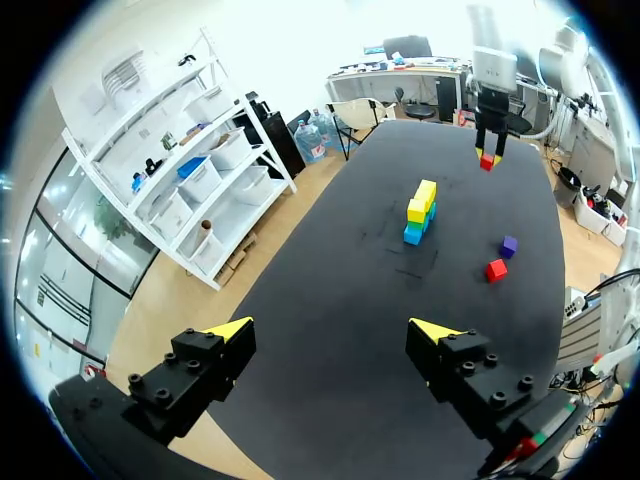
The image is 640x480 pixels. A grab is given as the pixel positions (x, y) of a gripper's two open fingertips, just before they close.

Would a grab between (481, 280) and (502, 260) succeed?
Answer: Yes

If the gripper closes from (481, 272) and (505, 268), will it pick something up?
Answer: Yes

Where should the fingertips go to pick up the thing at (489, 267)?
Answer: [[487, 257], [501, 291]]

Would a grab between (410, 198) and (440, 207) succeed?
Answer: Yes

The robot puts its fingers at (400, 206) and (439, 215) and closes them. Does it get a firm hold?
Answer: Yes

